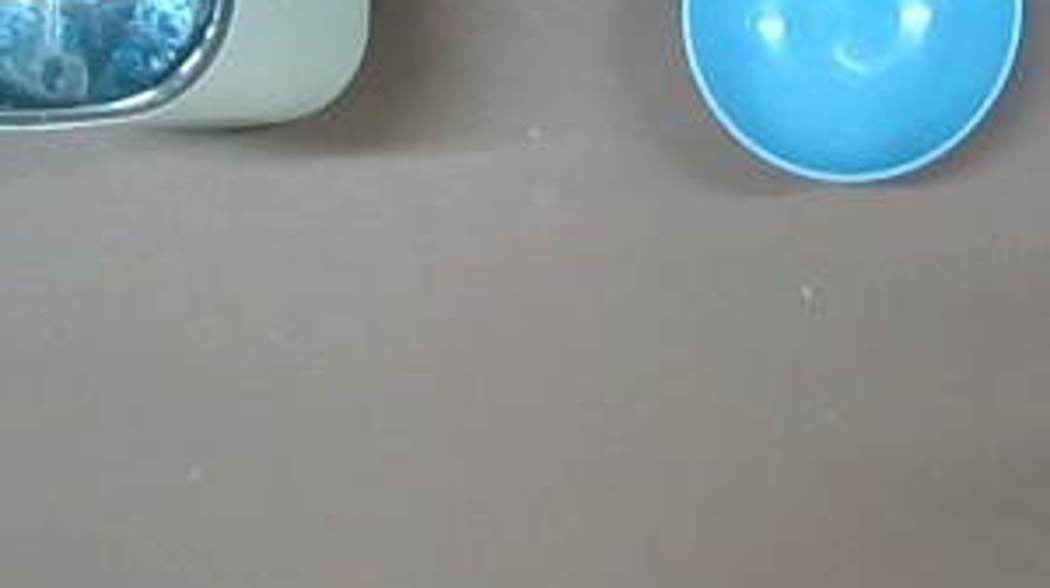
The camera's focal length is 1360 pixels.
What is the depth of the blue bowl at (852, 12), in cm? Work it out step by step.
Real span ≈ 13.9 cm
Opposite edges: (684, 8), (1023, 8)
Span in pixels = 1023 − 684 = 339 px
Depth = focal length × real span / span in pixels = 1360 × 13.9 / 339 = 55.8 cm
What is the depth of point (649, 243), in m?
0.611
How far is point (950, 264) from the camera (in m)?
0.608
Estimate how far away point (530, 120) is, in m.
0.603
